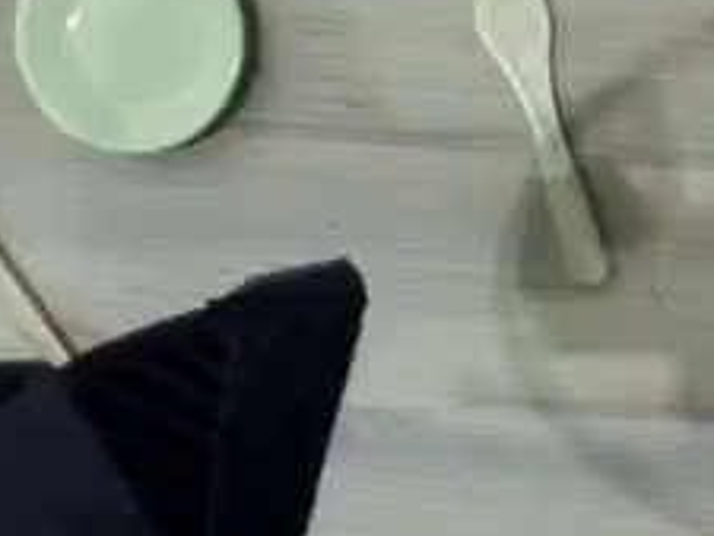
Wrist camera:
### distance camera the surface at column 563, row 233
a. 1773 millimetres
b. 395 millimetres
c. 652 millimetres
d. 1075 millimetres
b

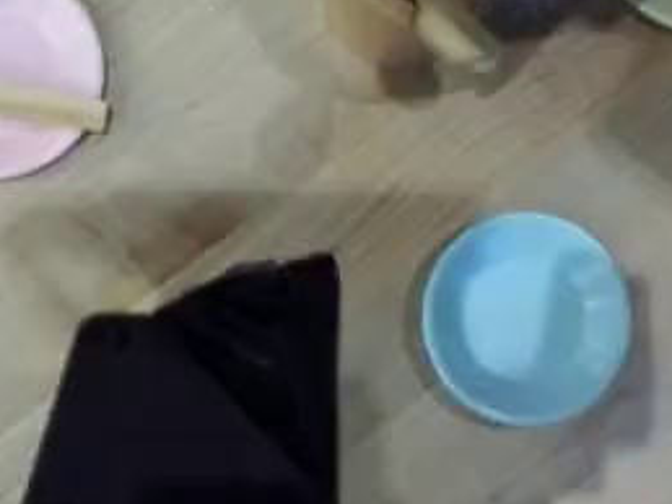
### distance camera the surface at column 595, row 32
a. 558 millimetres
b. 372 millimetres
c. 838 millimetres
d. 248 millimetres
b

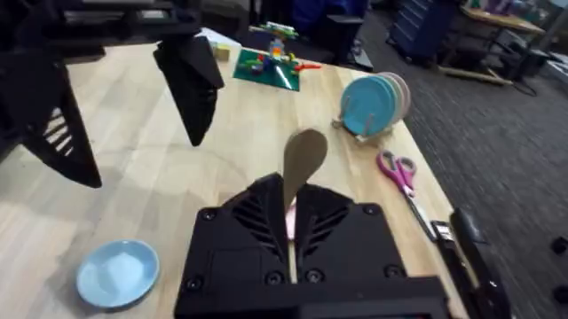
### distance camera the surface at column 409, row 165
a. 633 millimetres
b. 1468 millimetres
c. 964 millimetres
a

